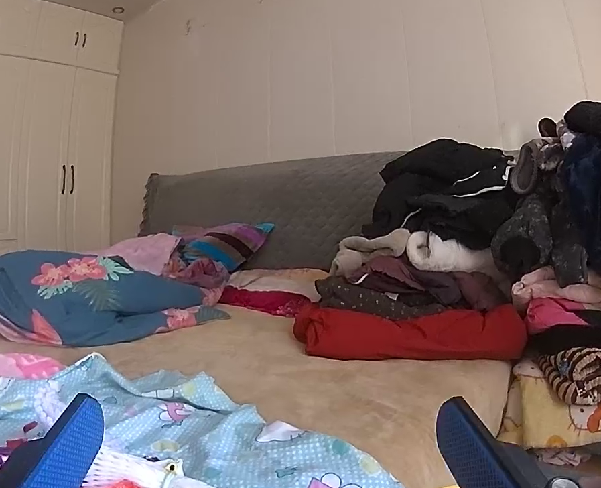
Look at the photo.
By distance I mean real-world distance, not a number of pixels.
Prompt: Please give distance of pixel <157, 220> from pixel <344, 124>.
Response: 1.21 m or so.

Prompt: Which is the more distant of pixel <344, 124> and pixel <594, 125>?
Response: Pixel <344, 124>.

Prompt: Which sits in front relative to the camera, pixel <339, 379> or pixel <258, 127>?
Response: Closer: pixel <339, 379>

Prompt: Is it more than 5 m from the camera to pixel <157, 220>?
Response: No

